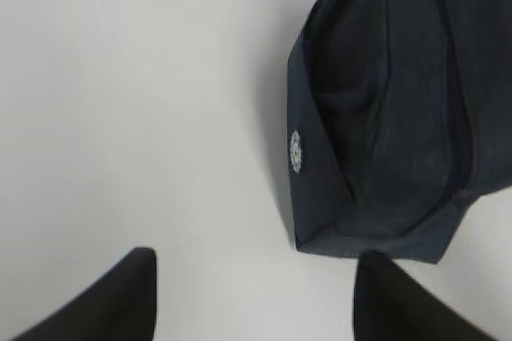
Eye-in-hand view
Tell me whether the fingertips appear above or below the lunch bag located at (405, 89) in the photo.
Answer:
below
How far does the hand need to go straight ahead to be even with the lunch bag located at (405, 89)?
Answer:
17.2 centimeters
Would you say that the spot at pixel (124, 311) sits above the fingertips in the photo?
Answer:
no
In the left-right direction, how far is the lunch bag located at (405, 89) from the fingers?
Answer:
right by 8.8 centimeters
